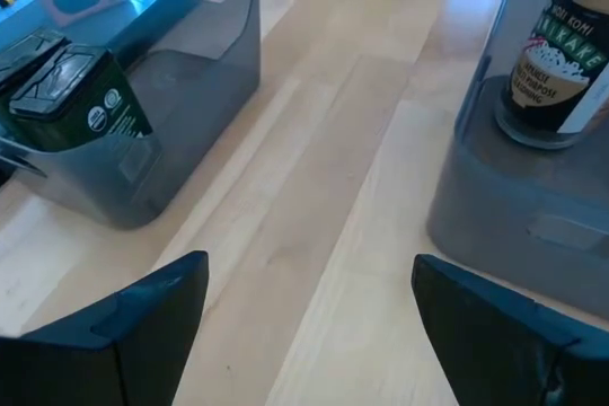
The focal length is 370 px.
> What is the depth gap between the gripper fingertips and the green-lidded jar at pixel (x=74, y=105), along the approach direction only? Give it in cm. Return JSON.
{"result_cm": 9.5}
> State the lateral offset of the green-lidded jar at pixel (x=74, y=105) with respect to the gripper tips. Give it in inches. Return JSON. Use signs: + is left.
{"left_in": 4.5}
